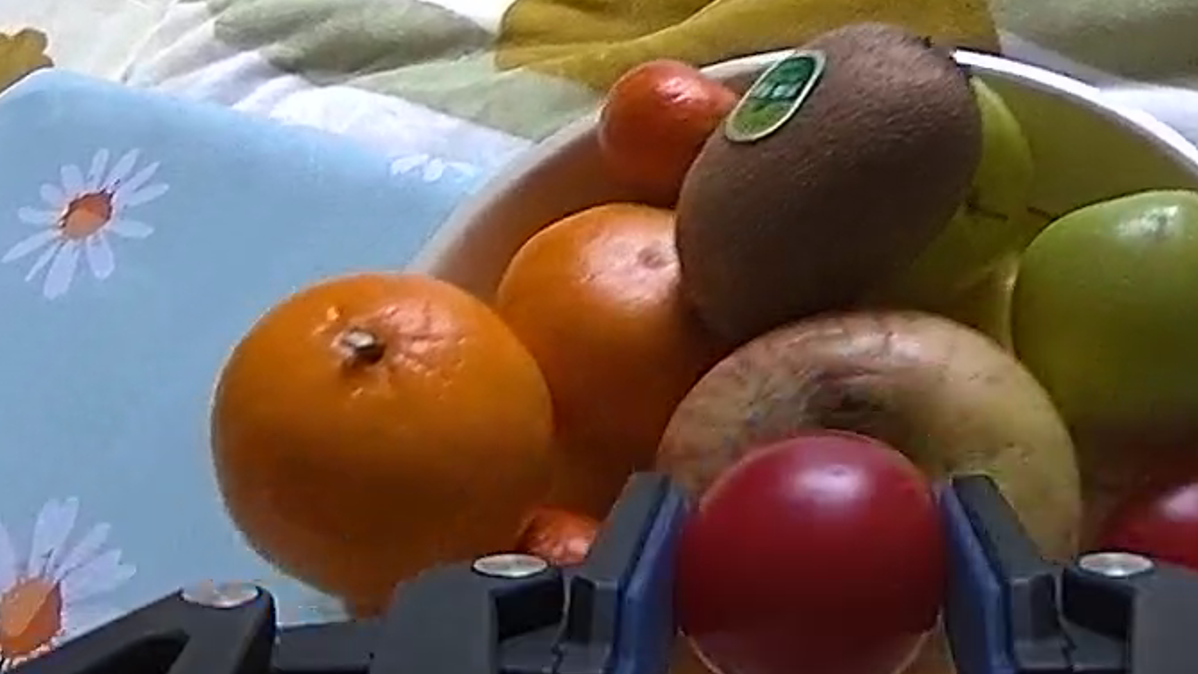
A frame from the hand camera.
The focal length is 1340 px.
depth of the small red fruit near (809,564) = 12.5 centimetres
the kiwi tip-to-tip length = 6.4 centimetres
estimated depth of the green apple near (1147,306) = 24.2 centimetres
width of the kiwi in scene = 4.0 centimetres
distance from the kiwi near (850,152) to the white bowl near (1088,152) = 8.6 centimetres
